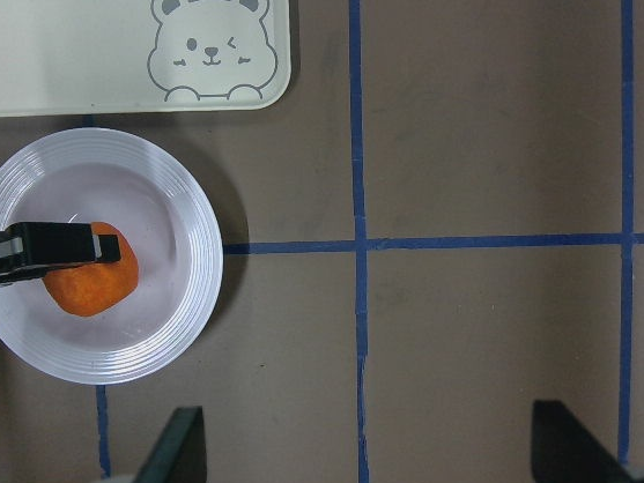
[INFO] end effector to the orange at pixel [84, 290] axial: 26.2 centimeters
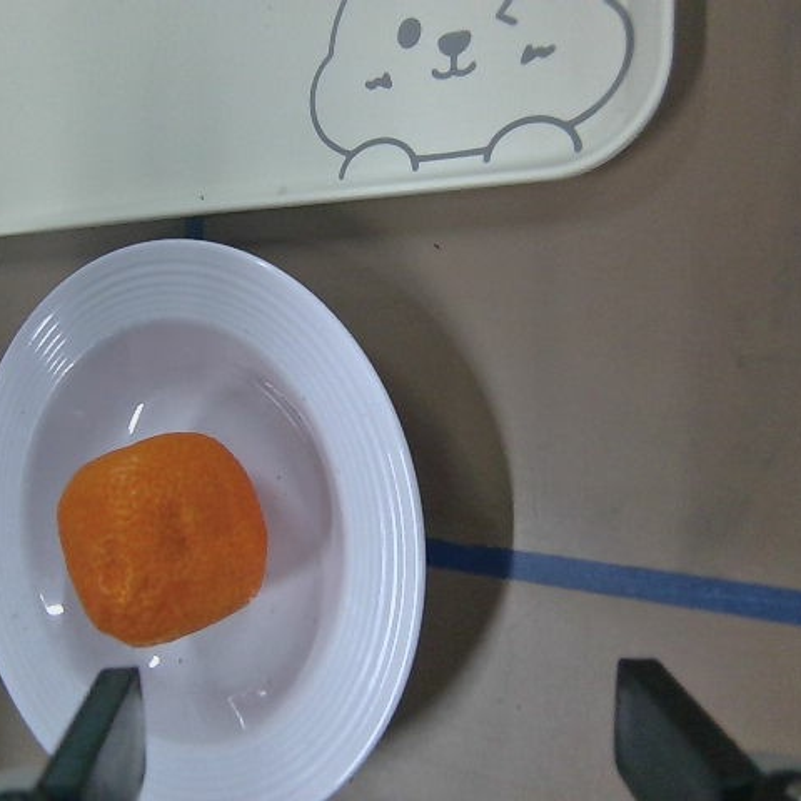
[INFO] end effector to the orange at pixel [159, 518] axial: 9.1 centimeters
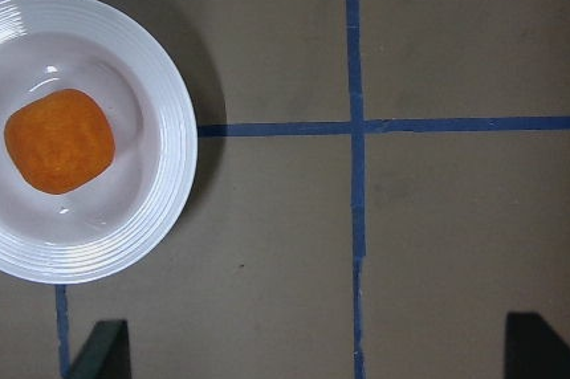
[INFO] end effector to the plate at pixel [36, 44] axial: 31.6 centimeters
